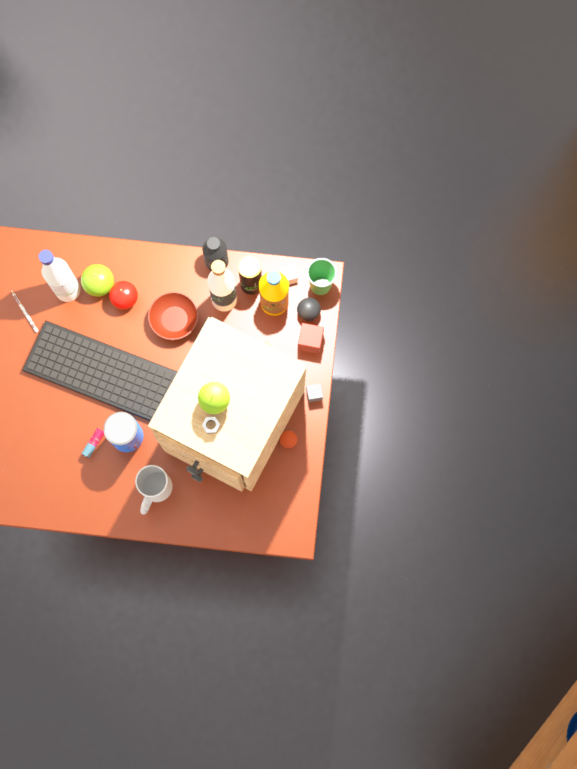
<question>how about the bottle at <222, 287>, is it farther than 3.9 ft from the camera
Yes or no?</question>
<answer>Yes</answer>
<question>Could you estimate how far the spot at <107, 384> is from the camera? In feet, please. Just the number.</question>
<answer>7.7</answer>
<question>how far apart the bottle at <222, 287> and the keyboard at <99, 371>
In feet, please. Just the number.</question>
<answer>1.2</answer>
<question>Camera-to-spot at <50, 268> range? In feet, please. Just the number.</question>
<answer>7.3</answer>
<question>How far is the mug at <152, 486> from me, looking through this camera? In feet, please. Just the number.</question>
<answer>7.6</answer>
